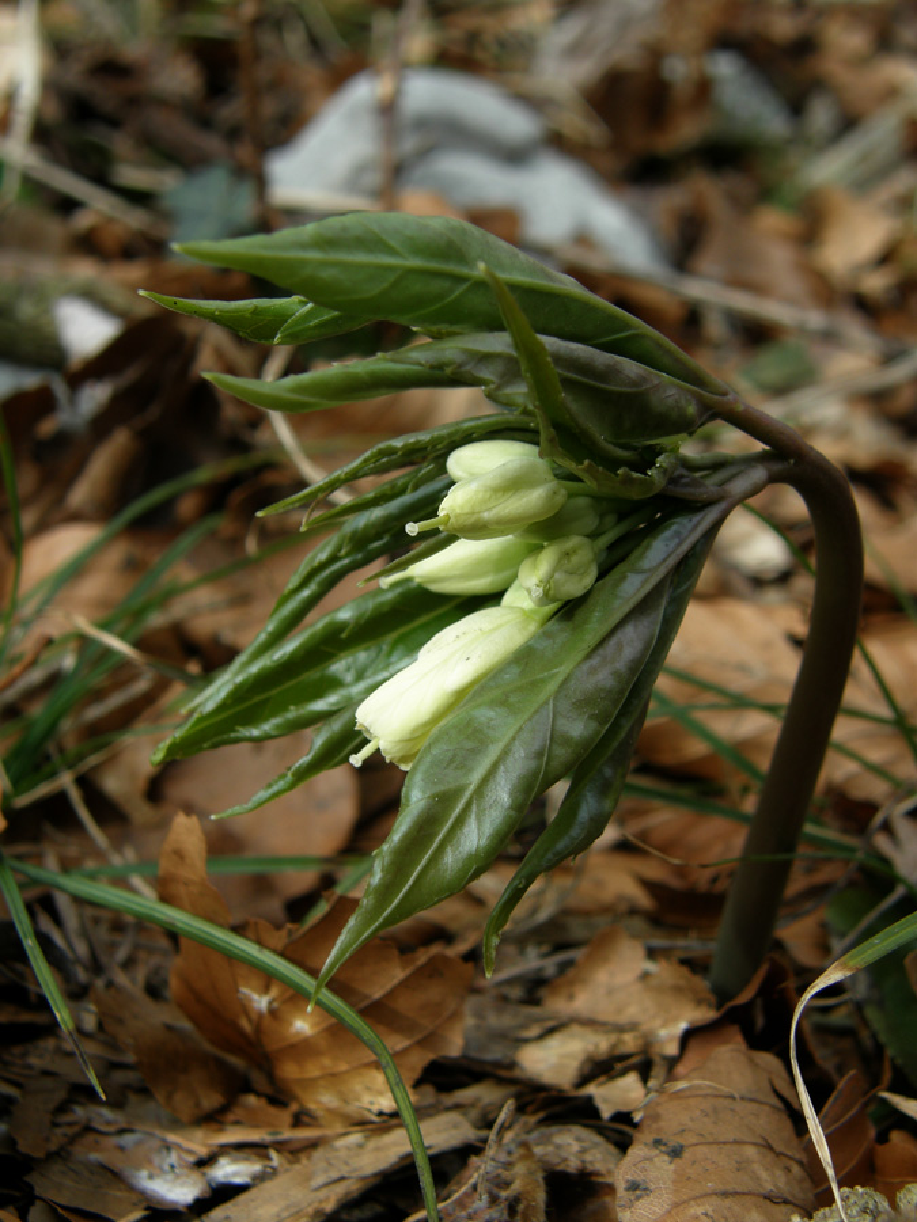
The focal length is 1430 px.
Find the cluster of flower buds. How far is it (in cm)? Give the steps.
Location: (487, 561)
Endpoints: (389, 759), (549, 463)
Span in the image = √((549 − 389)² + (759 − 463)²) = 336 px
Actual span ≈ 4.4 cm
Depth = focal length × actual span / span in the image = 1430 × 4.4 / 336 = 18.7 cm
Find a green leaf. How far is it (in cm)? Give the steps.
Location: (439, 283)
Endpoints: (190, 242), (724, 389)
Span in the image = √((724 − 190)² + (389 − 242)²) = 554 px
Actual span ≈ 6.6 cm
Depth = focal length × actual span / span in the image = 1430 × 6.6 / 554 = 17.0 cm
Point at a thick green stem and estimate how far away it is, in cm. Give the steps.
Location: (804, 701)
Endpoints: (735, 994), (825, 460)
Span in the image = √((825 − 735)² + (994 − 460)²) = 542 px
Actual span ≈ 8.4 cm
Depth = focal length × actual span / span in the image = 1430 × 8.4 / 542 = 22.2 cm
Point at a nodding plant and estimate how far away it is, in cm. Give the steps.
Location: (507, 566)
Endpoints: (387, 213), (724, 995)
Span in the image = √((724 − 387)² + (995 − 213)²) = 852 px
Actual span ≈ 11.0 cm
Depth = focal length × actual span / span in the image = 1430 × 11.0 / 852 = 18.5 cm
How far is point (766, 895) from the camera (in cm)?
24.0
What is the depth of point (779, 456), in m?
0.201
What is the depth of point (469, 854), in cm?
17.4
